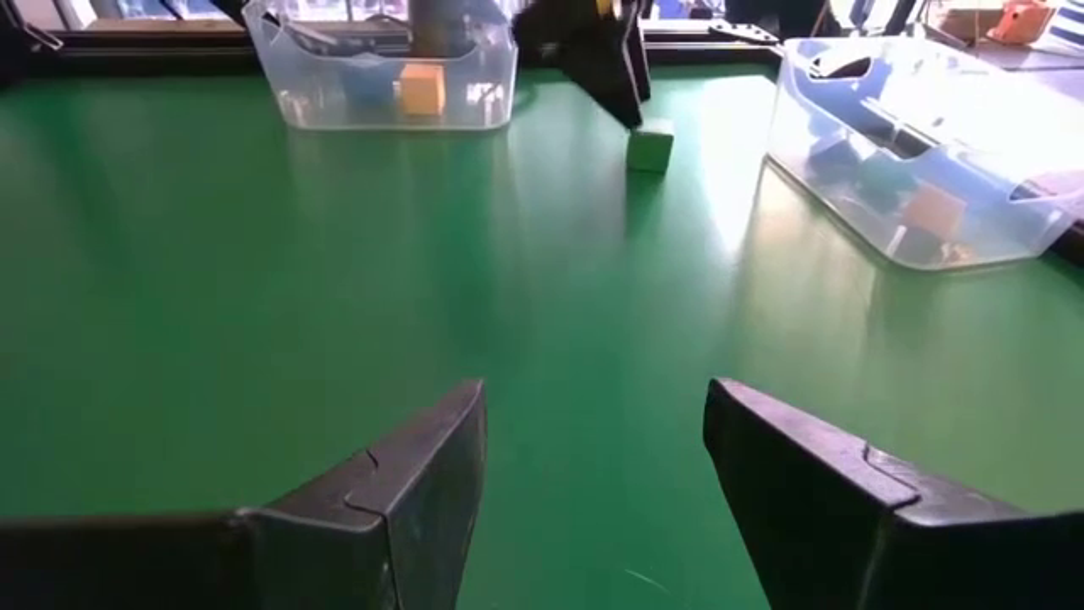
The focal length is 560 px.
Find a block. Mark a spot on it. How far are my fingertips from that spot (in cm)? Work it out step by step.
Where the fingertips would meet: at (608, 402), depth ≈ 10.9 cm
Block: at (649, 149), depth ≈ 41.6 cm
Forward = object depth - fingertip depth = 41.6 - 10.9 = 30.7 cm
Right of the fingertips ≈ 6.1 cm
Down from the fingertips ≈ -13.7 cm
Total distance = √(forward² + right² + down²) = √(30.7² + 6.1² + (-13.7)²) = 34.2 cm
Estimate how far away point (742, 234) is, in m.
0.369
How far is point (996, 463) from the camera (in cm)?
24.1
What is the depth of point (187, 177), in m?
0.373
